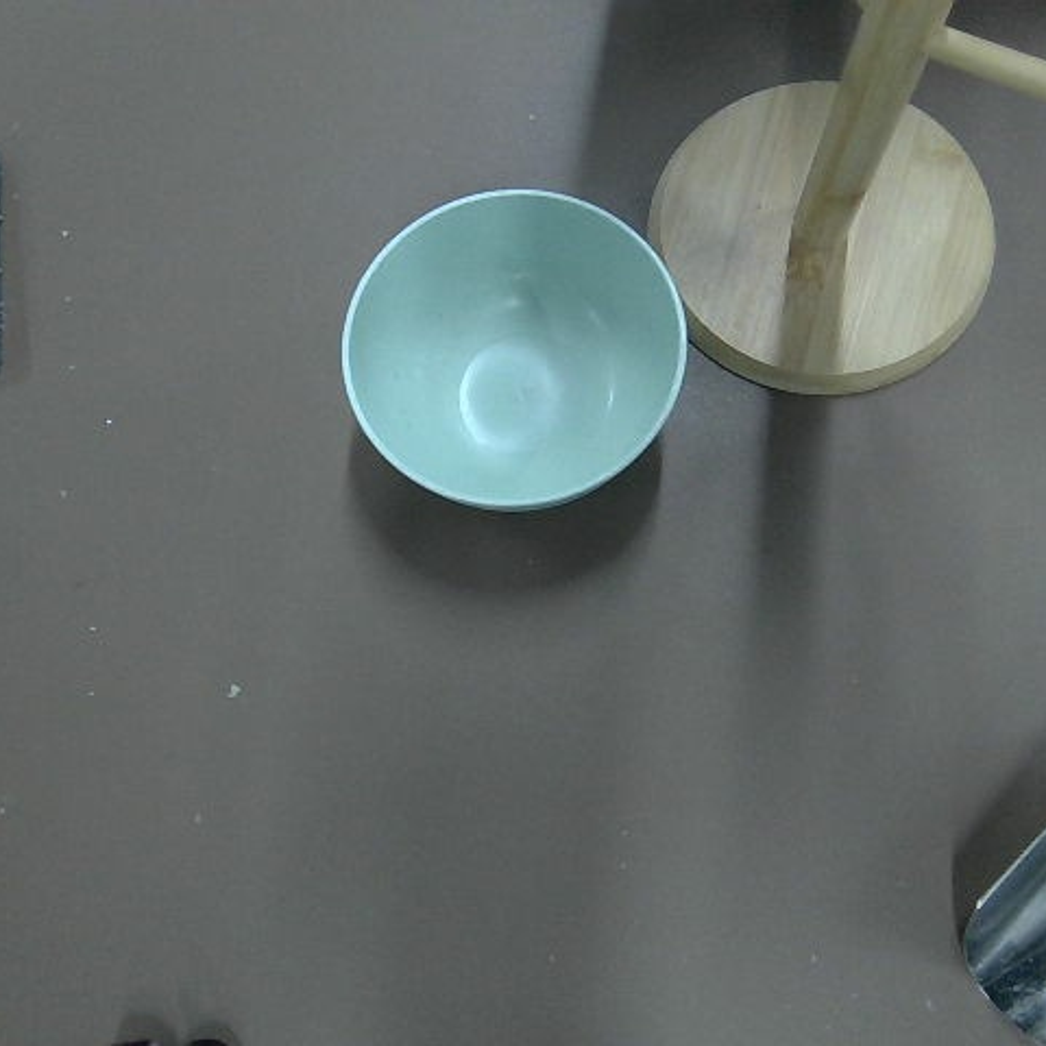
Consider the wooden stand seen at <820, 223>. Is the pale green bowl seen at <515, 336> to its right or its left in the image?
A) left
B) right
A
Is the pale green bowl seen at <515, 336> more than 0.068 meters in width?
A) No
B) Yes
B
